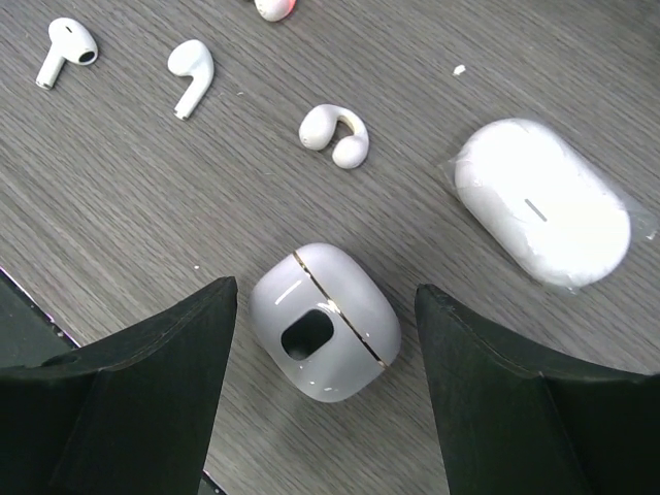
(1) What's the distance between point (448, 193) and point (458, 452)? Measure in inches.
Solution: 3.7 inches
(2) Quick one: depth of point (360, 107)? Measure in inches.
Solution: 6.5 inches
(3) need distance point (586, 157) to point (0, 114)
Measure in inches.
Solution: 9.8 inches
(4) Which one is closer to the lens, point (586, 157) or point (458, 452), in this image?
Solution: point (458, 452)
(5) What's the spatial distance between point (601, 41) and point (360, 107)? Measure in inches.
Solution: 4.0 inches
(6) Please identify which of point (466, 439) and point (448, 193) is nearest the camera.
Solution: point (466, 439)
